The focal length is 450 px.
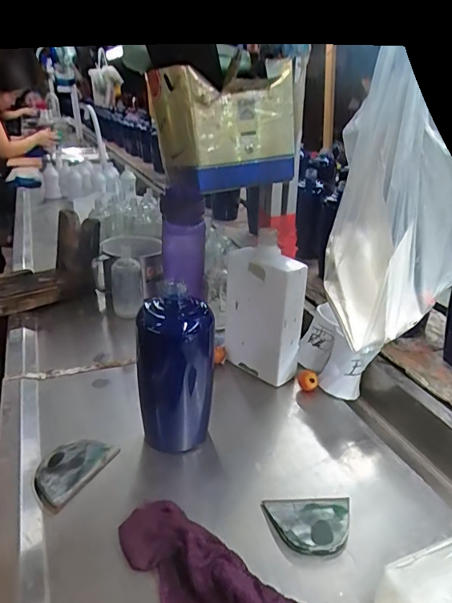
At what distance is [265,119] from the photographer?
21.33 inches

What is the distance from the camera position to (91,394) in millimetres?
628

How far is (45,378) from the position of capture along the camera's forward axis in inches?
24.80

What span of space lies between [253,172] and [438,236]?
23.2 cm

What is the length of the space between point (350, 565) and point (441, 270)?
305 mm

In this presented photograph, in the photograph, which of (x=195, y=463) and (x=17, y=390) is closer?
(x=195, y=463)

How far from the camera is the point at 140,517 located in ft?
1.378

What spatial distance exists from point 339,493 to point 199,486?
0.471 ft

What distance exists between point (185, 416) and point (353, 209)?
289 millimetres

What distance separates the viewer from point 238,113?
1.702 ft

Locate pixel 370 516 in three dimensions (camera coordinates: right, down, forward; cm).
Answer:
(14.3, 21.3, 45.0)

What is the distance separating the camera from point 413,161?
15.86 inches

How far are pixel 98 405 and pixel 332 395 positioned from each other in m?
0.319

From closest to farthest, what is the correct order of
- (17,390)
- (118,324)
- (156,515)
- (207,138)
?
(156,515) → (207,138) → (17,390) → (118,324)

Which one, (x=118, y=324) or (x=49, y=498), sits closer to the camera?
(x=49, y=498)

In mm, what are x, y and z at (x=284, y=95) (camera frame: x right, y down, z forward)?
(70, -245, 539)

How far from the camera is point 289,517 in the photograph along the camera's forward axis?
1.393 feet

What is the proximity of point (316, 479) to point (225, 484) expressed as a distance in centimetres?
9.7

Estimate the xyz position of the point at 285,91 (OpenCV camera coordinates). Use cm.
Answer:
(7.1, -24.9, 53.9)

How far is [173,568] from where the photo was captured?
37.3cm

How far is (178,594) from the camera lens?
1.164ft

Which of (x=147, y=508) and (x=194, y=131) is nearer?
(x=147, y=508)

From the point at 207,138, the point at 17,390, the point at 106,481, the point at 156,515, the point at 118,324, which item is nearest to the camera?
the point at 156,515
